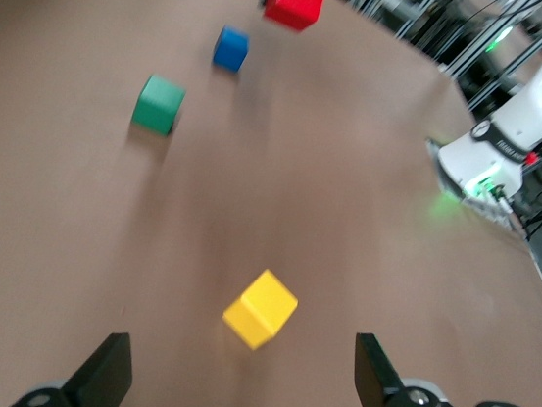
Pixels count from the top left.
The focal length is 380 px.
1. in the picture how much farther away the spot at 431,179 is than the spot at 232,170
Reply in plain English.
My estimate is 31.4 centimeters.
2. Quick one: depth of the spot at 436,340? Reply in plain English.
Its depth is about 55.7 centimeters.
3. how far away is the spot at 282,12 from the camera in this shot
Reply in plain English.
The spot at 282,12 sits about 49.4 centimeters away.
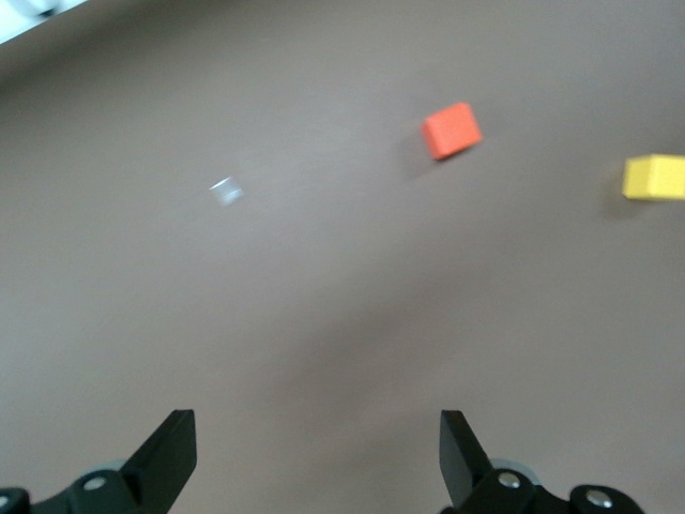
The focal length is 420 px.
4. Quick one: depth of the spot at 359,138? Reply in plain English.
Its depth is about 53.5 centimeters.
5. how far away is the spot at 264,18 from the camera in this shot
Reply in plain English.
The spot at 264,18 sits about 51.4 centimeters away.
